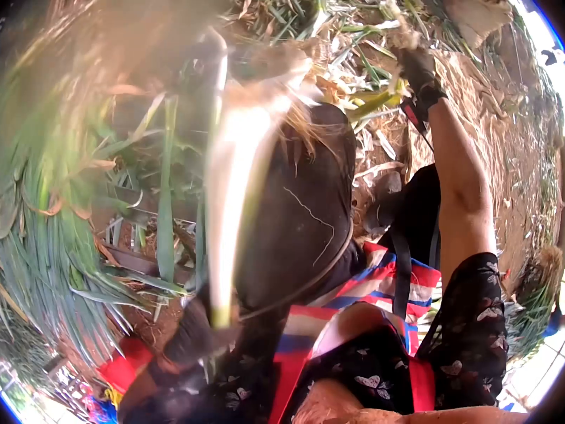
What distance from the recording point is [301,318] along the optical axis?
257 millimetres

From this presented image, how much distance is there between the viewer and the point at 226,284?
0.251m

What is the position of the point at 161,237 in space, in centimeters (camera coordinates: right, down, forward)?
(-23.6, 5.1, 37.4)

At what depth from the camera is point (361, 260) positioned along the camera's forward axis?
1.235 ft

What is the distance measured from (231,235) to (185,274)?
0.244 meters

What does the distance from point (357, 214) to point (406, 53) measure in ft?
1.916

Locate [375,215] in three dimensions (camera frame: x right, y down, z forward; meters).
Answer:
(0.347, 0.016, 0.762)

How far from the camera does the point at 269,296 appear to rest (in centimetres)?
34.9

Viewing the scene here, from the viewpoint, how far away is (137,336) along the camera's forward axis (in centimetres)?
76.2

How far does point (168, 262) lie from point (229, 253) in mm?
226

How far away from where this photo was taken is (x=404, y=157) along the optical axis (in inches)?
30.00

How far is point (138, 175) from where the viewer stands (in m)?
0.662

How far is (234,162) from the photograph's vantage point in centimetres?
23.6

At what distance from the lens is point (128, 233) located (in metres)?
0.699

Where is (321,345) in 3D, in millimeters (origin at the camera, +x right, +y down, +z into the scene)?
(42, 140, 193)
